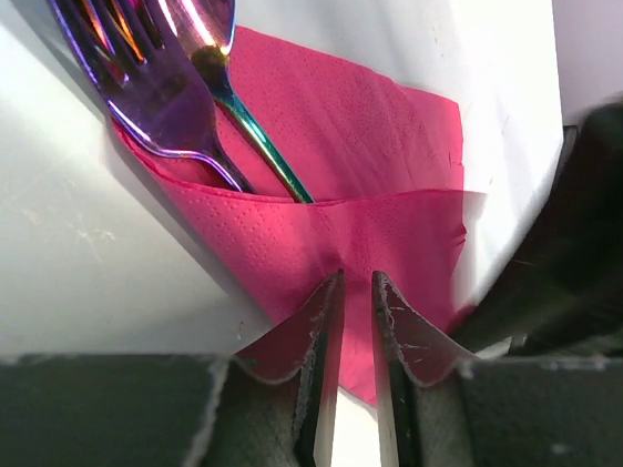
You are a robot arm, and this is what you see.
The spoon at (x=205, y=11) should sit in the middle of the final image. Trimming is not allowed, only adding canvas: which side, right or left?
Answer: Left
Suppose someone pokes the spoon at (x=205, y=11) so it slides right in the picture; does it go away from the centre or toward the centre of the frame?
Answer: Toward the centre
